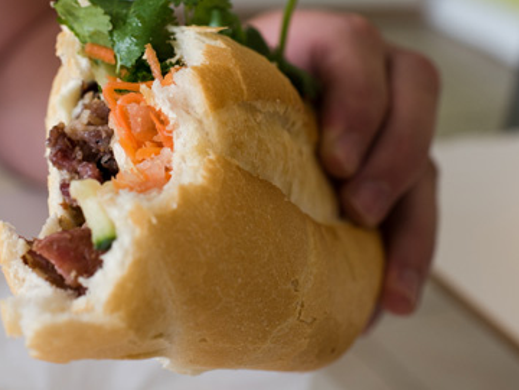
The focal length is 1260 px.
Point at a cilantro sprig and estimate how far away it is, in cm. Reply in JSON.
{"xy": [166, 13], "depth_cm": 35.1}
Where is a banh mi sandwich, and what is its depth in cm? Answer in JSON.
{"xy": [186, 197], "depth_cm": 31.9}
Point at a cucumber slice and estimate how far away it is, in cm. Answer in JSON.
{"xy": [94, 213], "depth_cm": 31.1}
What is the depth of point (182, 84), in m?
0.334
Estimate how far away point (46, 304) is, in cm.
30.9
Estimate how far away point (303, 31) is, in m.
0.460
